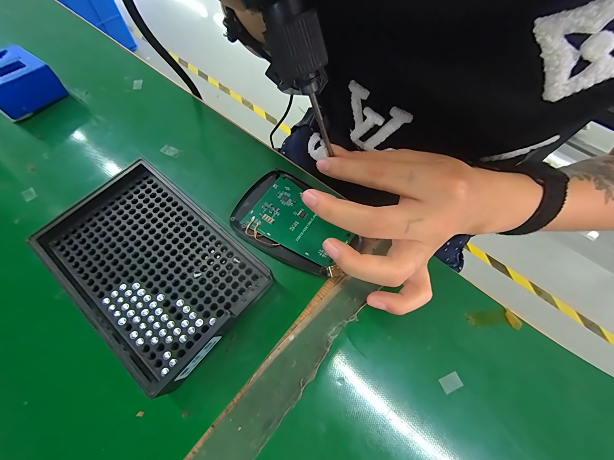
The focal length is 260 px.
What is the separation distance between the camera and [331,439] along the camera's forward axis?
148 mm

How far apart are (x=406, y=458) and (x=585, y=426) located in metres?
0.105

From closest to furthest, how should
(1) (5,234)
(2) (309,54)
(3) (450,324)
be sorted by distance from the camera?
1. (2) (309,54)
2. (3) (450,324)
3. (1) (5,234)

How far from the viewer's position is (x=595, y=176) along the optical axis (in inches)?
8.20

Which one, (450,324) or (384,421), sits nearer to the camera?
(384,421)

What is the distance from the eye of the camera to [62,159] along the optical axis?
22.9 centimetres

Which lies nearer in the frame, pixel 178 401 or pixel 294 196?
pixel 178 401

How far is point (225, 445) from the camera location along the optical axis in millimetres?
147

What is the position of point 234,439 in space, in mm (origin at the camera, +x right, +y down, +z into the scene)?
(-41, 117, 148)

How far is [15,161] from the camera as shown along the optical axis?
0.227 meters

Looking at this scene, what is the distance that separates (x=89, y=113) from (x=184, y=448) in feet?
0.960

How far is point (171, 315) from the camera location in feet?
0.533

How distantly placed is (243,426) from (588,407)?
19.9 centimetres

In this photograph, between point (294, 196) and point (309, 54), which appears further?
point (294, 196)

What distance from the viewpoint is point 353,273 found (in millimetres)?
135

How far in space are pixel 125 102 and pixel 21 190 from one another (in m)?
0.117

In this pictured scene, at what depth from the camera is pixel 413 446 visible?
147 millimetres

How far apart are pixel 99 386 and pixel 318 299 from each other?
0.474ft

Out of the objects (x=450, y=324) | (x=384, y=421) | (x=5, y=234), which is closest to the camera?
(x=384, y=421)

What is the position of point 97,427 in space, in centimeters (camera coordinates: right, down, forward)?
(-12.0, 11.4, 15.2)

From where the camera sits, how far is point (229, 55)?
1366 millimetres

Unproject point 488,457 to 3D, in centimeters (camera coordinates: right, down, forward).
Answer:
(10.0, 12.6, 14.6)

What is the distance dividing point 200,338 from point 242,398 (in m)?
0.044
